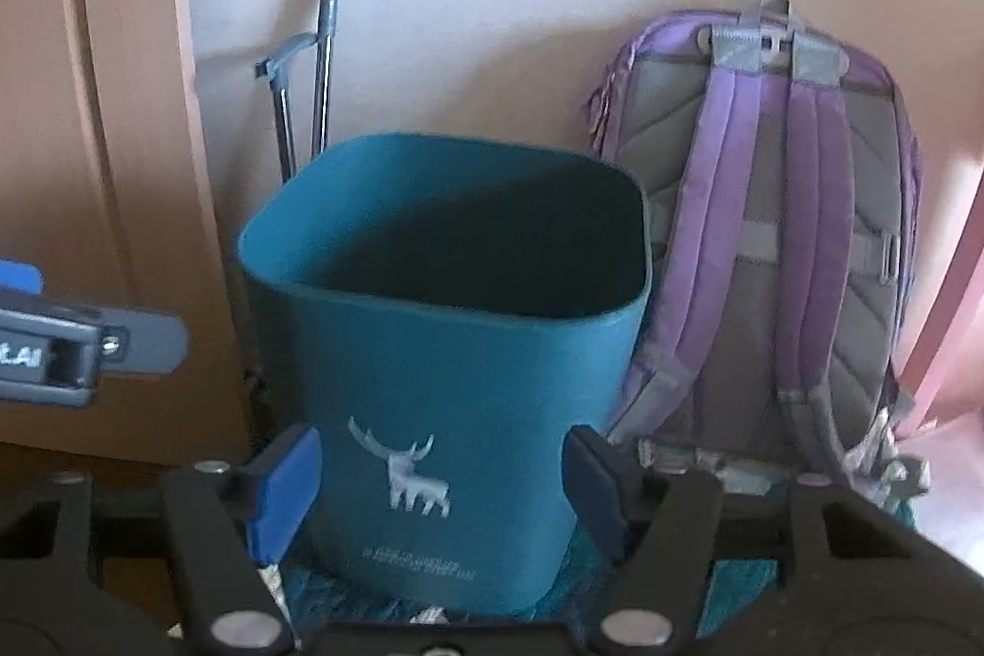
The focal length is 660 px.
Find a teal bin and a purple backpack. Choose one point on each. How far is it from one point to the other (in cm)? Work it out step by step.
Teal bin: at (450, 391), depth ~ 31.8 cm
Purple backpack: at (770, 146), depth ~ 54.4 cm
Difference across the image ~ 34.2 cm
Depth difference = 54.4 - 31.8 = 22.6 cm
Distance = sqrt(difference across the image**2 + depth difference**2) = sqrt(34.2**2 + 22.6**2) = 41.0 cm
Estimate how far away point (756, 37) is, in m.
0.546
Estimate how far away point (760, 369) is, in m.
0.559
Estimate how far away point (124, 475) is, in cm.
100.4
